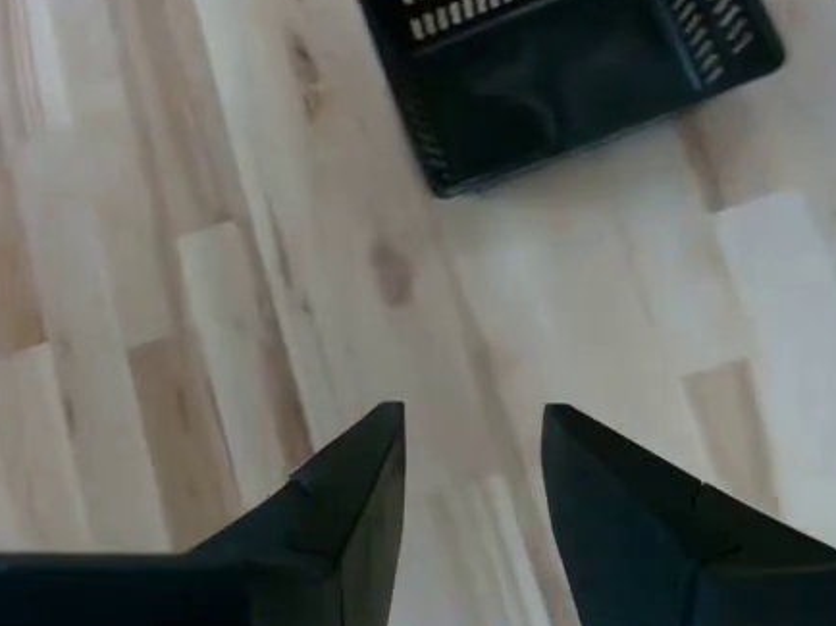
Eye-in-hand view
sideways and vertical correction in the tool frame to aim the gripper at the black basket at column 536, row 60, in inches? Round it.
Right by 2 inches, up by 3 inches.
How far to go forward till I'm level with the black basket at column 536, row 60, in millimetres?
261 millimetres.
